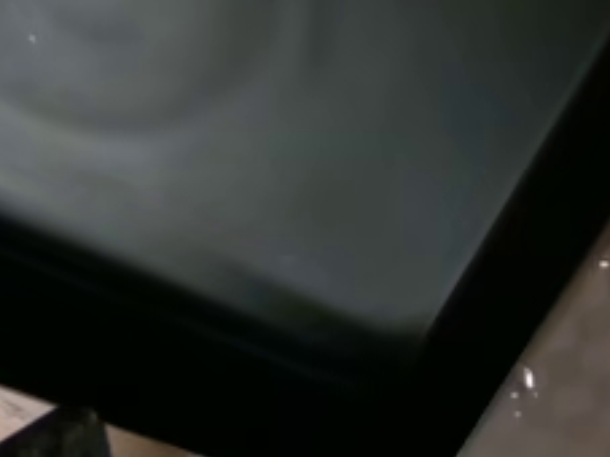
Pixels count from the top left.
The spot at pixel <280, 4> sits 225 mm from the camera.
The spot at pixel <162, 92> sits 237 mm from the camera.
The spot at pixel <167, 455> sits 291 mm from the camera.
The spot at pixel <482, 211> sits 247 mm from the camera.
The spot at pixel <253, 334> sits 268 mm from the camera.
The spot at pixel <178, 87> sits 236 mm from the camera.
